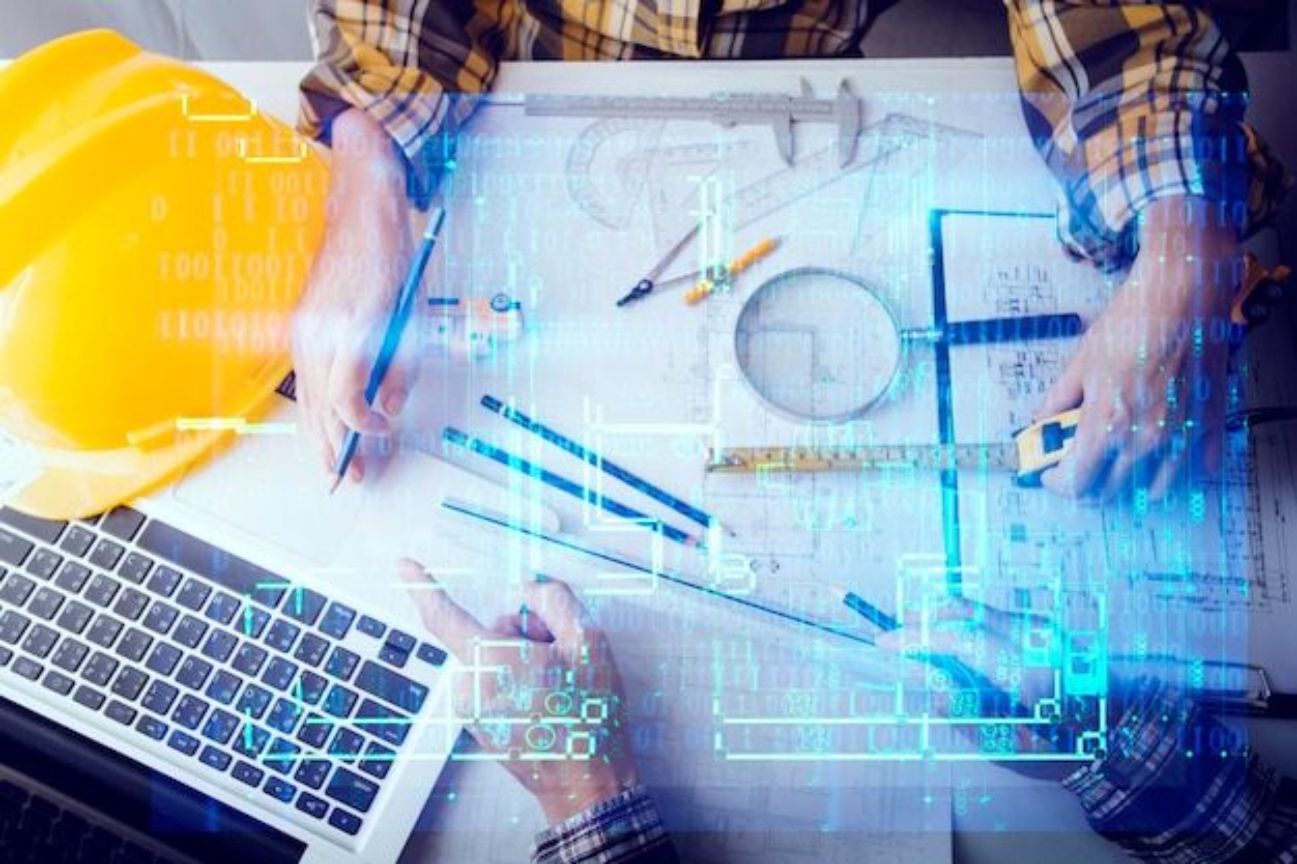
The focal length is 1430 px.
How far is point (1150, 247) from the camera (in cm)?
85.7
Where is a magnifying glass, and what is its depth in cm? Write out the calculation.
Pixel: (846, 342)
Endpoints: (734, 347), (1078, 326)
Span in pixels = √((1078 - 734)² + (347 - 326)²) = 345 px
True span ≈ 21.1 cm
Distance = focal length × true span / span in pixels = 1430 × 21.1 / 345 = 87.5 cm
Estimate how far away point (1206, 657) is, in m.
0.843
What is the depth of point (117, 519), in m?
0.843
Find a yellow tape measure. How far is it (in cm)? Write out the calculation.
Pixel: (815, 458)
Endpoints: (707, 467), (1068, 446)
Span in pixels = √((1068 - 707)² + (467 - 446)²) = 362 px
True span ≈ 21.7 cm
Distance = focal length × true span / span in pixels = 1430 × 21.7 / 362 = 85.7 cm
